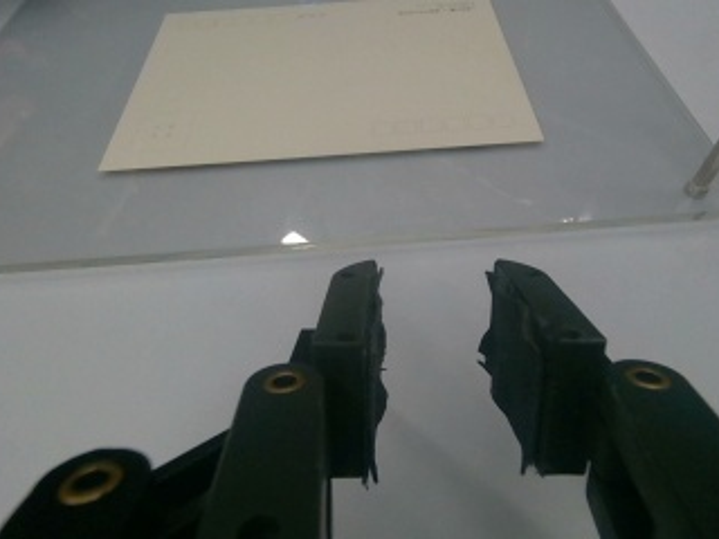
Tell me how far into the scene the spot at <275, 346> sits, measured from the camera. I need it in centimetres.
The camera is separated from the spot at <275, 346> by 15.6 cm.
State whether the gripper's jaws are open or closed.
Open
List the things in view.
A cream card on a clear sheet, a small metal post at the right, a white surface, and the black jaws of a gripper.
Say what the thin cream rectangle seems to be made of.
Paper or thin card
